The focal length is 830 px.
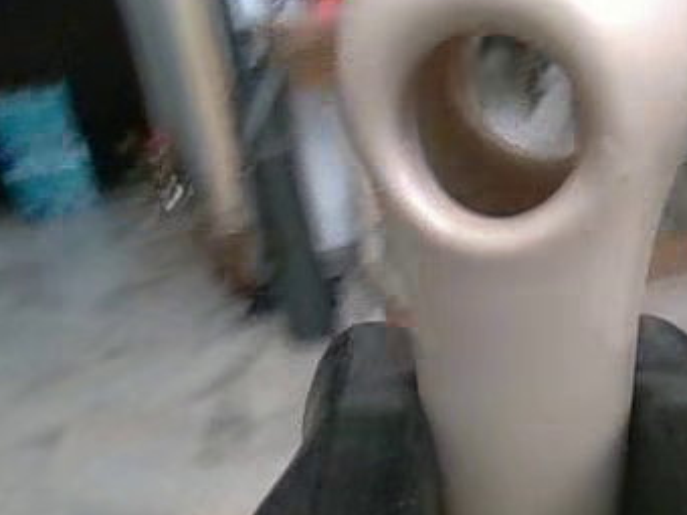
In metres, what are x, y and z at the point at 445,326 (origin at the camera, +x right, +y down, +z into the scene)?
(0.009, 0.006, 0.069)

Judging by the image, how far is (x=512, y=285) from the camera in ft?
0.21

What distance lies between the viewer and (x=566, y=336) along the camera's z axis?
6.6 cm

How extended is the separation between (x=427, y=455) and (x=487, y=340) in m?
0.01

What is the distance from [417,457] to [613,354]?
1.9cm

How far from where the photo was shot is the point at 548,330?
66mm

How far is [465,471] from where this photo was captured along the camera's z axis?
2.86 inches

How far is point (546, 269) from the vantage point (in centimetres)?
6.3

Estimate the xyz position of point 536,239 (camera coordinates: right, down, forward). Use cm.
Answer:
(1.5, -0.1, 6.2)

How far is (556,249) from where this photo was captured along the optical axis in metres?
0.06

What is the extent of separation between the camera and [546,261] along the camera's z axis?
6.3 cm

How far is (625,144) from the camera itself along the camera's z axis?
0.06m

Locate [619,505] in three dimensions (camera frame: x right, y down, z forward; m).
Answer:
(0.027, 0.025, 0.077)

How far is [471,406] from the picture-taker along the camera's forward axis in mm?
70
